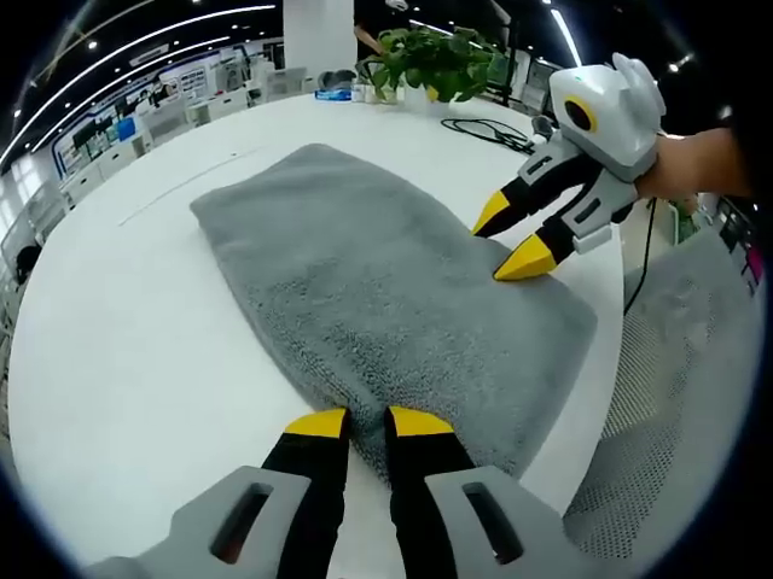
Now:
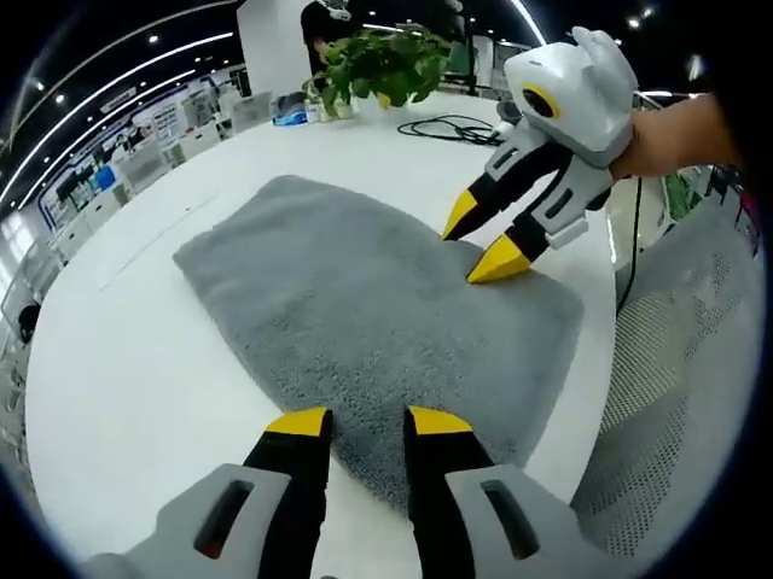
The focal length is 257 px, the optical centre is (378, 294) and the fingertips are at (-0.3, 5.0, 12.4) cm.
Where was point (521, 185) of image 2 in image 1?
[549, 193]
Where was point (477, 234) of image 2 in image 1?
[506, 235]
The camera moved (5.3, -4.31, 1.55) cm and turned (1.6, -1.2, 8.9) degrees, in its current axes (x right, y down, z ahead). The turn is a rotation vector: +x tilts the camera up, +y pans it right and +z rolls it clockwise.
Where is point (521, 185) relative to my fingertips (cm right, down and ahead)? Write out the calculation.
In image 1: (549, 193)
Lens distortion: too large to triangulate
Estimated depth ≈ 17.2 cm
Right of the camera ≈ 11.7 cm
Down from the camera ≈ -9.0 cm
From the fingertips = (right, down, depth) − fingertips = (11.7, -9.0, 17.2) − (-0.3, 5.0, 12.4) = (12.0, -14.0, 4.8) cm
If I closed now, would that point be between the fingertips? no
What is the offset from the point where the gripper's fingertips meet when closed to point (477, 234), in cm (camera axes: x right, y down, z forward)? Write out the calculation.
In image 1: (506, 235)
Lens distortion: too large to triangulate
Estimated depth ≈ 23.9 cm
Right of the camera ≈ 10.0 cm
Down from the camera ≈ -6.0 cm
From the fingertips = (right, down, depth) − fingertips = (10.0, -6.0, 23.9) − (-0.3, 5.0, 12.4) = (10.3, -11.0, 11.5) cm
If I closed now, would that point be between the fingertips? no
